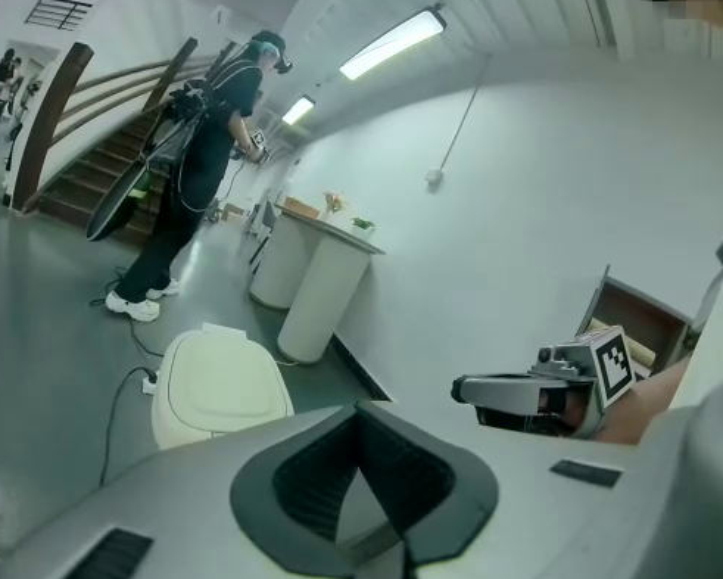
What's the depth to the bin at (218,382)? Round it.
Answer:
0.3 meters.
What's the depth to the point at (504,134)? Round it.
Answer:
1.0 meters.
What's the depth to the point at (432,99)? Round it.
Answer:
1.6 meters.
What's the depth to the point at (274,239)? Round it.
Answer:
1.6 meters.
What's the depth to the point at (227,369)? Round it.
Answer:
0.4 meters.
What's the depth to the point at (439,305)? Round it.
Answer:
1.1 meters.
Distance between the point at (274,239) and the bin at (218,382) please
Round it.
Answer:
1.5 meters.
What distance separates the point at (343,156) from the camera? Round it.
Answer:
2.5 meters.
